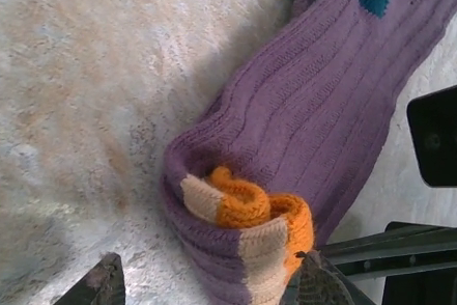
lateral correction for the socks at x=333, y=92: right
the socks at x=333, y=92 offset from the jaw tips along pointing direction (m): 0.078
